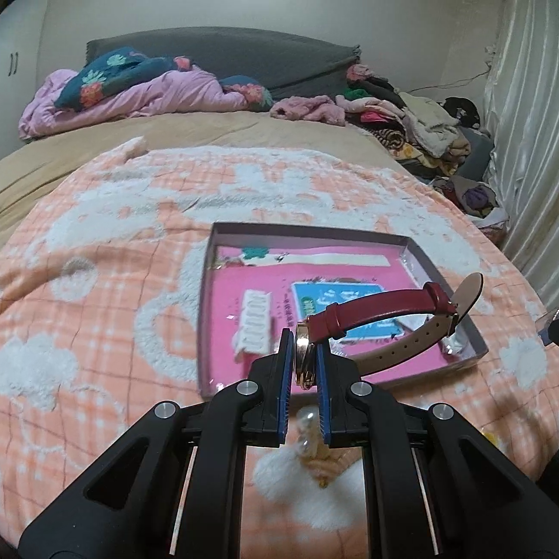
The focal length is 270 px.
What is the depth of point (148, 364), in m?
0.202
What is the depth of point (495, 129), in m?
1.319
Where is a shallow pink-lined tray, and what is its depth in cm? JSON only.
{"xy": [225, 284], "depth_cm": 29.5}
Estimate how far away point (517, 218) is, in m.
1.286
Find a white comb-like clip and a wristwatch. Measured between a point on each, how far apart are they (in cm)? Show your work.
White comb-like clip: at (251, 338), depth ≈ 20.6 cm
Wristwatch: at (337, 319), depth ≈ 10.4 cm
Offset across the image ≈ 6.5 cm
Depth offset = 20.6 − 10.4 = 10.2 cm
Straight-line distance = √(offset across the image² + depth offset²) = √(6.5² + 10.2²) = 12.1 cm
